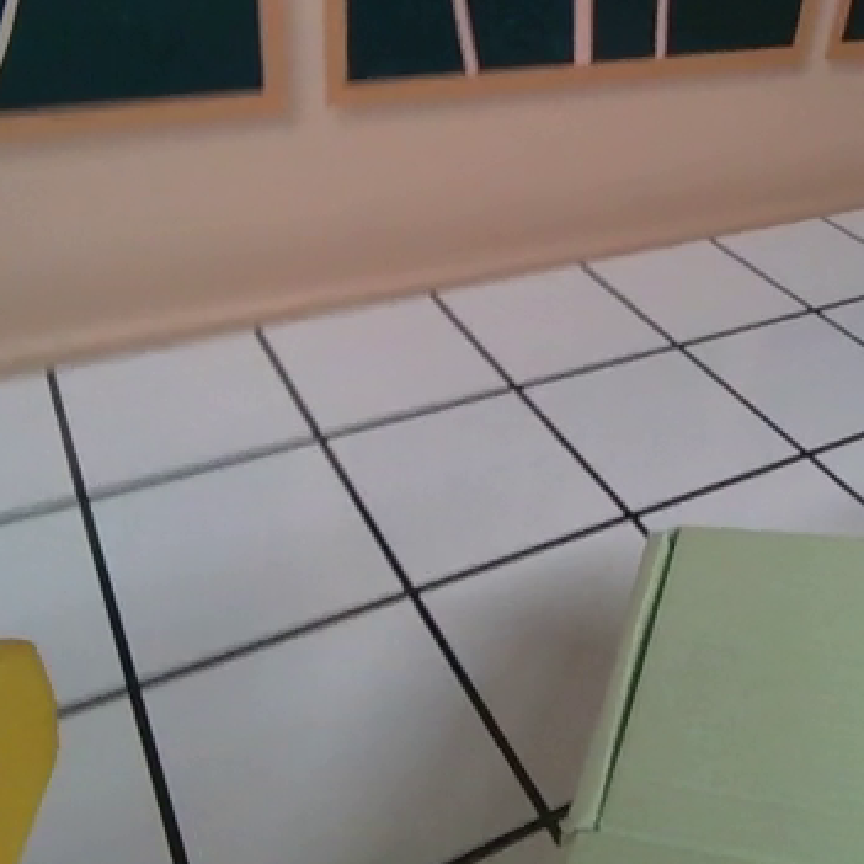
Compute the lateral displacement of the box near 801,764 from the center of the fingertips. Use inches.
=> Right 2.4 in
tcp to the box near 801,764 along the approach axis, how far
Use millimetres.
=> 81 mm
